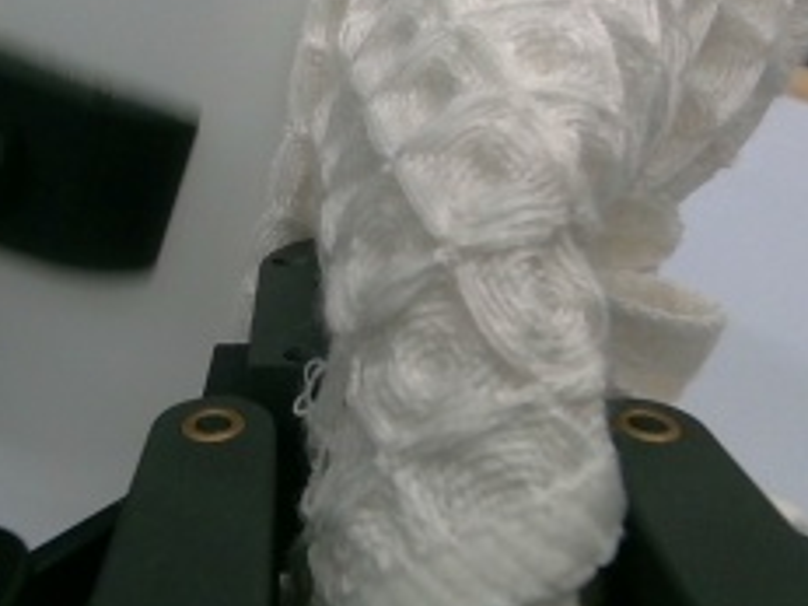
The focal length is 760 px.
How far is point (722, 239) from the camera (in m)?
0.28
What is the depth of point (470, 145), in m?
0.07
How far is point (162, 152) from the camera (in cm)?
9.6
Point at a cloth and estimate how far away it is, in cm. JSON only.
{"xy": [568, 5], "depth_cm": 7.1}
